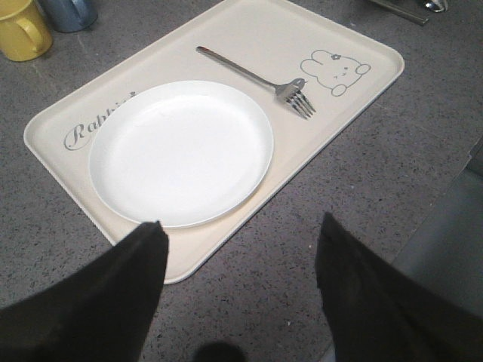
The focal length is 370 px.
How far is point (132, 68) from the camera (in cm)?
47.1
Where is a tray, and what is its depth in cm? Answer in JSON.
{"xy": [348, 68], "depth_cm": 44.5}
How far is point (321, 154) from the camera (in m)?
0.38
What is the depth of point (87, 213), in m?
0.34
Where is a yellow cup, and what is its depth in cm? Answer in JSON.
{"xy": [26, 38], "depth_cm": 47.1}
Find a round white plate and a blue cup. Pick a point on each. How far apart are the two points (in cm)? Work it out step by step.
Round white plate: pixel (179, 154), depth: about 38.2 cm
Blue cup: pixel (69, 15), depth: about 50.8 cm
Offset across the image: about 25.7 cm
Depth offset = 50.8 - 38.2 = 12.6 cm
Distance = sqrt(offset across the image^2 + depth offset^2) = sqrt(25.7^2 + 12.6^2) = 28.6 cm
